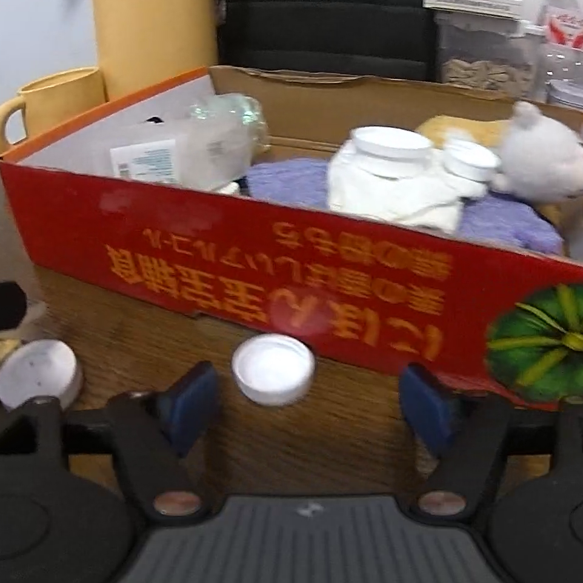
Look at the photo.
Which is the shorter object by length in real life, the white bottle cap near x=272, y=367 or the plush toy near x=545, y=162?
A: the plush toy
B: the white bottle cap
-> B: the white bottle cap
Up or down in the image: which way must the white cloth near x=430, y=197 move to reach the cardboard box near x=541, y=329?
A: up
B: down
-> B: down
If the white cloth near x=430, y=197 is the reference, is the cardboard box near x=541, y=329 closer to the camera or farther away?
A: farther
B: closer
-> B: closer
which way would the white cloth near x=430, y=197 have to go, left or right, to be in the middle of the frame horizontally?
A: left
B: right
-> A: left
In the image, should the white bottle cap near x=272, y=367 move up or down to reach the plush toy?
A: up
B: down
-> A: up
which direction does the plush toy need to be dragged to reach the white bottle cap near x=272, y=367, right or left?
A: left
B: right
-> A: left
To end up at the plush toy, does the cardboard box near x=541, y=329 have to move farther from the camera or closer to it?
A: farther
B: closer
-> A: farther
